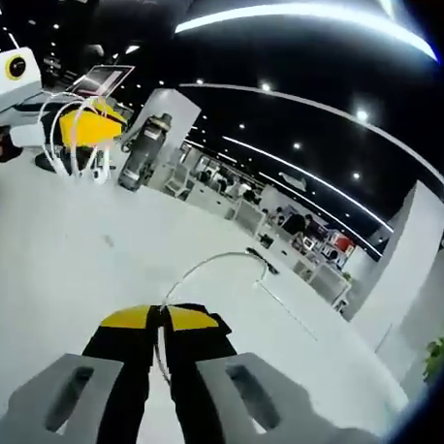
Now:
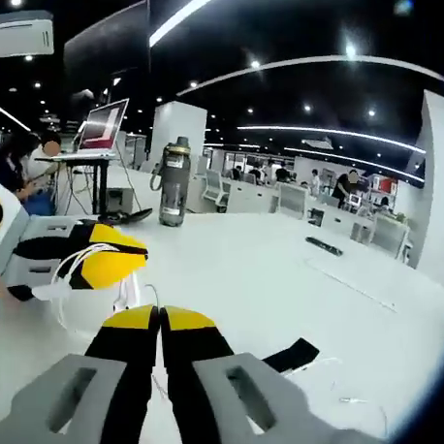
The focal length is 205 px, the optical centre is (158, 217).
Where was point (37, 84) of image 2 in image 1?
[56, 26]
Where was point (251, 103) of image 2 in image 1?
[246, 120]
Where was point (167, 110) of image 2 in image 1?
[164, 94]
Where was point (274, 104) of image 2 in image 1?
[267, 129]
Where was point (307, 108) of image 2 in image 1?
[297, 146]
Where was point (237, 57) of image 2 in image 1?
[251, 74]
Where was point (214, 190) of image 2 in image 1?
[178, 183]
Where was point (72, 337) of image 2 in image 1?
[9, 237]
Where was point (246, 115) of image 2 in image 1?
[236, 129]
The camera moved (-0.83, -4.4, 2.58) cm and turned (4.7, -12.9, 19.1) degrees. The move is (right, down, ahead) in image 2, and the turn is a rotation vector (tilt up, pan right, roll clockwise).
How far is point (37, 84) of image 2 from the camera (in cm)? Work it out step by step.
In image 1: (56, 26)
Lens distortion: too large to triangulate
Depth ≈ 327.3 cm
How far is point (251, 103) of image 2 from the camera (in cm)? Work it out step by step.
In image 1: (246, 120)
Lens distortion: too large to triangulate
Depth ≈ 370.4 cm
